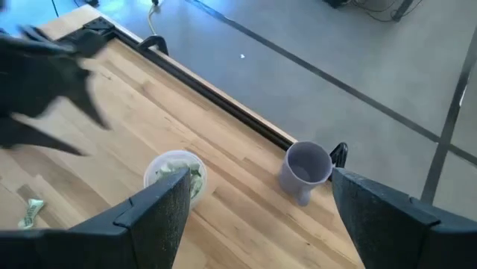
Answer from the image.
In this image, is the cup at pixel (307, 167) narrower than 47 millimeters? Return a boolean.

false

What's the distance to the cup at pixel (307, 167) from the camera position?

Looks like 500 millimeters.

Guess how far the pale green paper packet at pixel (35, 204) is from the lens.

Around 445 millimeters.

